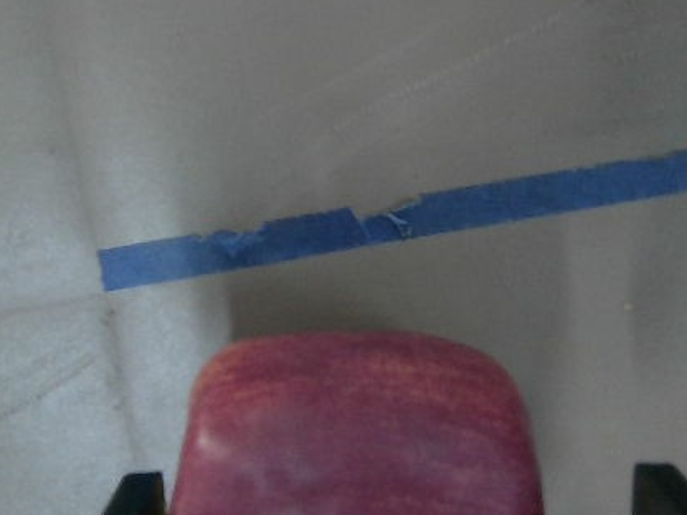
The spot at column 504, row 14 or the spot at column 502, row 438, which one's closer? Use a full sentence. When the spot at column 502, row 438 and the spot at column 504, row 14 are compared by distance to the camera, the closer is the spot at column 502, row 438.
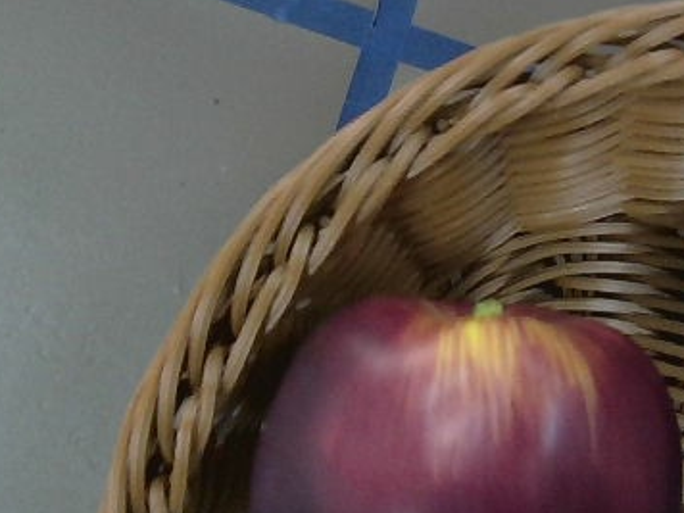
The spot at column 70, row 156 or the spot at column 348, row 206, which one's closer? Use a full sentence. When the spot at column 348, row 206 and the spot at column 70, row 156 are compared by distance to the camera, the closer is the spot at column 348, row 206.
